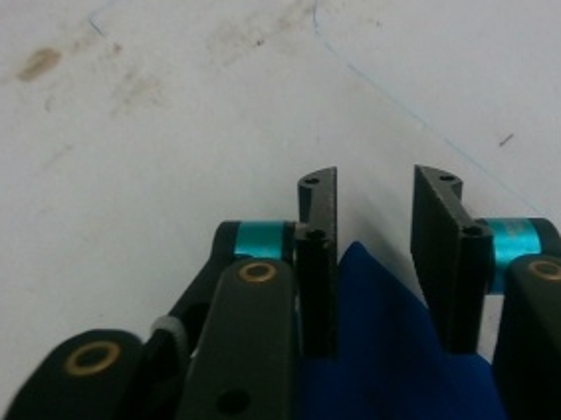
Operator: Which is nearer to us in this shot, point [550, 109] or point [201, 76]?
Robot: point [550, 109]
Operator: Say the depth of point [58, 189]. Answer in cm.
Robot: 14.1 centimeters
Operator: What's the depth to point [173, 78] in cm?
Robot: 15.0 centimeters
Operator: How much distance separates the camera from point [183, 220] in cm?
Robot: 12.7 centimeters
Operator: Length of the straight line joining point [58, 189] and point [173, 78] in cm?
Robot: 5.0 centimeters
